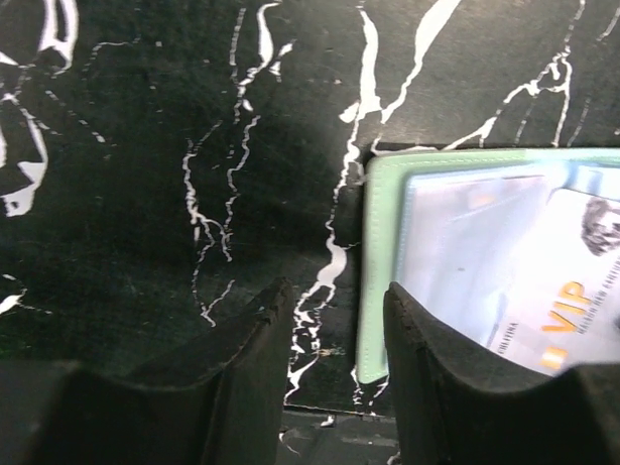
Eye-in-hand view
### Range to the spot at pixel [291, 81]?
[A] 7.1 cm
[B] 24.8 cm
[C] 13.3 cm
[C]

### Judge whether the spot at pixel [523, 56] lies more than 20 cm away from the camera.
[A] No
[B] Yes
[A]

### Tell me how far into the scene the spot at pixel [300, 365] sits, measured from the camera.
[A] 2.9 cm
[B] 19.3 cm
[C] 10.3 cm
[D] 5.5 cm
[B]

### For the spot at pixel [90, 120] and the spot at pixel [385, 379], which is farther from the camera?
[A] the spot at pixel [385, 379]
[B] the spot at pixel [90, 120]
[A]

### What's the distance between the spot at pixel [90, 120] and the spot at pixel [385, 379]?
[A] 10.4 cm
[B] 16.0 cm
[B]

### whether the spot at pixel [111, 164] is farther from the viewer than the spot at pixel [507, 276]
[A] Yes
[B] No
[B]

